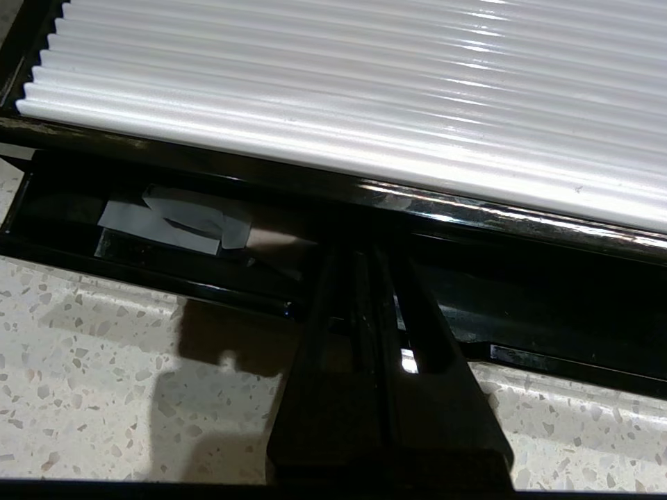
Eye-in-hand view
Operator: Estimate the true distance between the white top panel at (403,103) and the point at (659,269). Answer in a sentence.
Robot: The actual distance between the white top panel at (403,103) and the point at (659,269) is close to 6.6 cm.
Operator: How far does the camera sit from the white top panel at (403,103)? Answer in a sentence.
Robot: Looking through the camera, the white top panel at (403,103) is about 10.5 cm away.
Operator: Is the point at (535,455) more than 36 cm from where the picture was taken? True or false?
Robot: False.
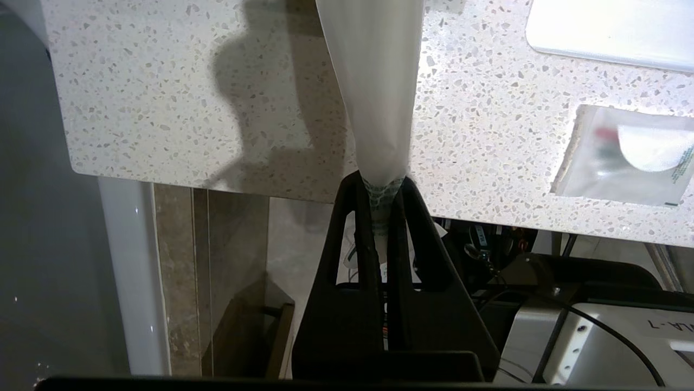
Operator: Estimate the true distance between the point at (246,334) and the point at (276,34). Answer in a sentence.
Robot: The actual distance between the point at (246,334) and the point at (276,34) is close to 101.4 cm.
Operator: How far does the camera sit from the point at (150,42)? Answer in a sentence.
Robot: Looking through the camera, the point at (150,42) is about 23.5 cm away.
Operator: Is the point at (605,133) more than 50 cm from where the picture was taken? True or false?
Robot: False.
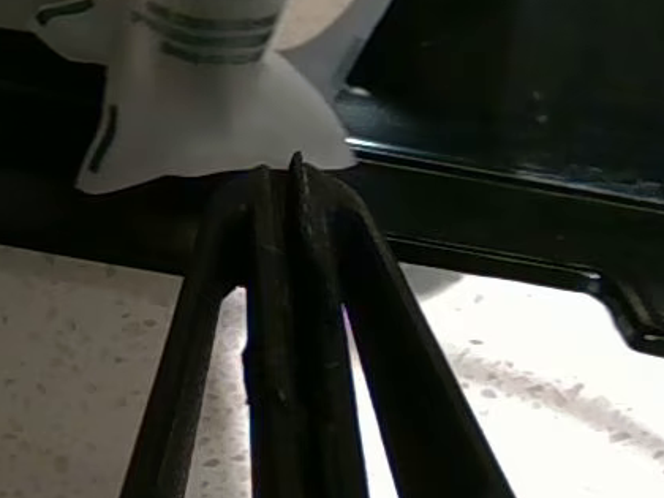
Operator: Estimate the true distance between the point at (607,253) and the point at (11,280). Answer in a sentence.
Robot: The actual distance between the point at (607,253) and the point at (11,280) is close to 11.9 cm.
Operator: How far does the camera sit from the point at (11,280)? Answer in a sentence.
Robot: Looking through the camera, the point at (11,280) is about 21.3 cm away.
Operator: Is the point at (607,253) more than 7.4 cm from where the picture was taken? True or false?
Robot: True.
